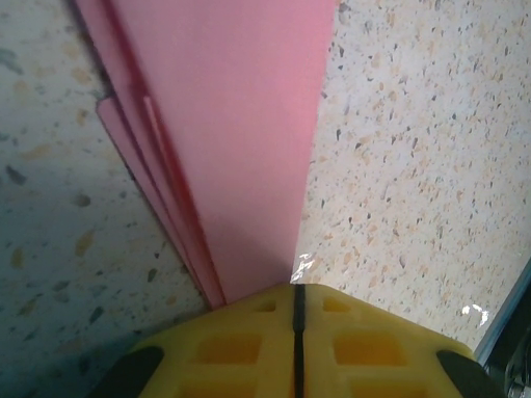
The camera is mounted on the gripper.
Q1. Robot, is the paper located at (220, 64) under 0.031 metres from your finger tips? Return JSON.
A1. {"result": false}

